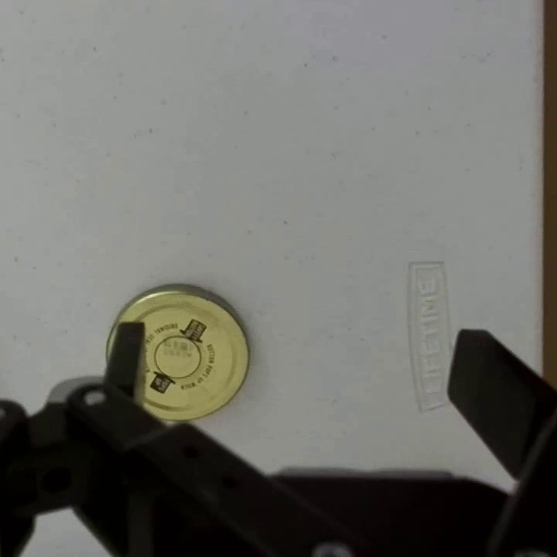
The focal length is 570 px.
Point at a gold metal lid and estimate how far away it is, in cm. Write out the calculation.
Position in the image: (196, 350)
Endpoints: (165, 286), (210, 413)
Size in pixels = √((210 - 165)² + (413 - 286)²) = 135 px
Physical size ≈ 6.4 cm
Depth = focal length · physical size / size in pixels = 570 · 6.4 / 135 = 27.0 cm
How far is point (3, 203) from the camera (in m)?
0.25
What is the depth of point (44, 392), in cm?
27.4
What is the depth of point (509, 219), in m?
0.24
